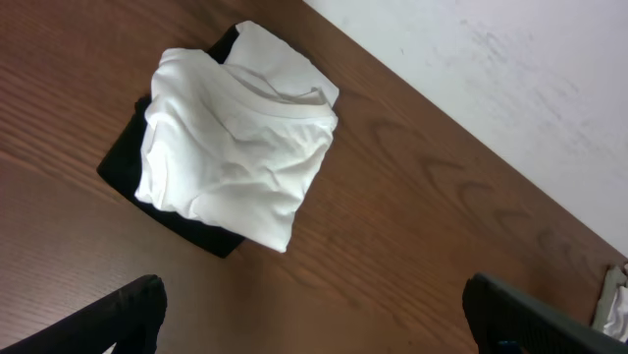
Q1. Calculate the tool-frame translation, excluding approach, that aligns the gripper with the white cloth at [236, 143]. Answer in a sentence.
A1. Aligning the claw with the white cloth at [236, 143] in the gripper's own frame takes 8.0 centimeters to the left and 3.9 centimeters down.

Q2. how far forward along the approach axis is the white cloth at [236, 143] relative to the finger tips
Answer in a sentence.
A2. The forward offset of the white cloth at [236, 143] from the gripper's fingertips along the gripper's axis is 23.4 centimeters.

